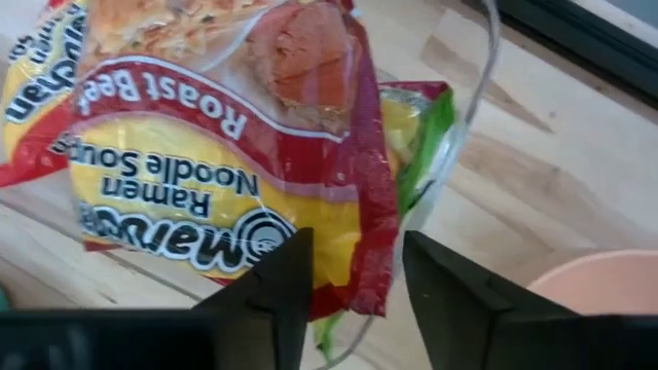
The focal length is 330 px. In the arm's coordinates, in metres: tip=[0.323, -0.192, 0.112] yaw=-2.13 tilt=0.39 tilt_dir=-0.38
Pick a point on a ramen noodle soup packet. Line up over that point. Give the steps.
Ramen noodle soup packet: at (221, 154)
Spot straight below the gripper: (361, 242)
Error right in the image ≈ -0.046 m
Error up in the image ≈ 0.028 m
Image right, in the arm's axes = (cos(yaw), sin(yaw)) = (cos(-2.13), sin(-2.13)) = (-0.531, -0.848)
Image up, in the arm's axes = (-sin(yaw), cos(yaw)) = (0.848, -0.531)
Move = error right × image right + error up × image up = -0.046 × (-0.531, -0.848) + 0.028 × (0.848, -0.531) = (0.048, 0.024) m
Goal = tip + move = (0.323, -0.192) + (0.048, 0.024) = (0.371, -0.168) m
Distance to move = √(0.048² + 0.024²) = 0.054 m
Lined up before the move (within 0.02 m)? 0.054 ≥ 0.02, so no
